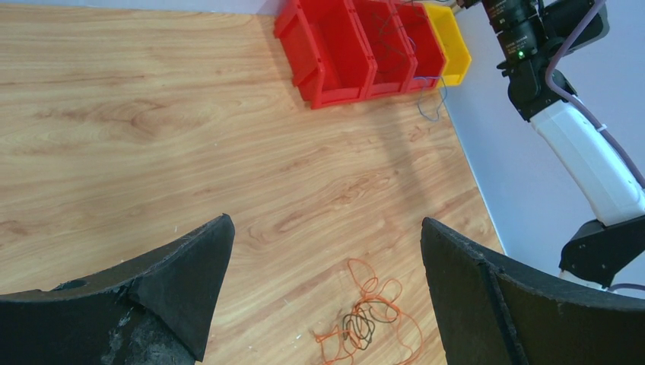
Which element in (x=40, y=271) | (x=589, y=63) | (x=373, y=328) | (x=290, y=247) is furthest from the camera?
(x=589, y=63)

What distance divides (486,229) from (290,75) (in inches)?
22.85

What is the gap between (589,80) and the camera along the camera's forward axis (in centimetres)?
65.8

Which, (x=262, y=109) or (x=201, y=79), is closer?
(x=201, y=79)

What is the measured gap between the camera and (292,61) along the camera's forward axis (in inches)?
21.59

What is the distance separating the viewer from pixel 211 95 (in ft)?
1.528

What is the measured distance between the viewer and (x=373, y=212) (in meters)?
0.591

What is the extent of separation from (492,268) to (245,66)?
0.500 meters

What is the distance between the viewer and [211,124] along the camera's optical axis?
1.491 ft

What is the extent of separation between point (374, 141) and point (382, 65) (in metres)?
0.171

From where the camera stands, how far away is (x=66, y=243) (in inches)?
13.15

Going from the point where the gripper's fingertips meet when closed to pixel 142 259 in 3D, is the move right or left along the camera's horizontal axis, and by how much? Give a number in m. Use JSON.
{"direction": "left", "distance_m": 0.052}

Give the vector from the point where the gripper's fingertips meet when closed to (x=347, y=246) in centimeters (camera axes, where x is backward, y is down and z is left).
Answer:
(-38.8, 8.2, -3.2)

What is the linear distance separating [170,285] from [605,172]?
53.4 centimetres

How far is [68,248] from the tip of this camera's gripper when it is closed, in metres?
0.327

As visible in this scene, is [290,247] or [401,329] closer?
[290,247]

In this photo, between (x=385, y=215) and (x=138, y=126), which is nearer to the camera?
(x=138, y=126)

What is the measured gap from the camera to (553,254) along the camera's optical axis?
80.2 cm

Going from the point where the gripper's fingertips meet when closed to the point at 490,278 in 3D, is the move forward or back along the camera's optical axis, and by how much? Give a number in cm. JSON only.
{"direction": "back", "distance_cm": 6.3}

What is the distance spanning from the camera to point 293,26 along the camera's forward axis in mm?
518

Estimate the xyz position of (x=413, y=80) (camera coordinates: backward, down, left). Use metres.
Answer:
(-0.675, -0.217, -0.175)

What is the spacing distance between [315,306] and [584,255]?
388 mm

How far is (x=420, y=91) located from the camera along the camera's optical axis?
0.772 metres

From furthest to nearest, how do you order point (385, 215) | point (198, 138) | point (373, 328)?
point (385, 215) > point (373, 328) > point (198, 138)

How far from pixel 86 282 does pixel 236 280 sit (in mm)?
366

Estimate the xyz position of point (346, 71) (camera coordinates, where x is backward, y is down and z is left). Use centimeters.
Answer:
(-59.7, -20.8, -3.3)

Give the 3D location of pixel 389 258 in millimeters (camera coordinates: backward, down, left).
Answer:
(-585, 129, -108)
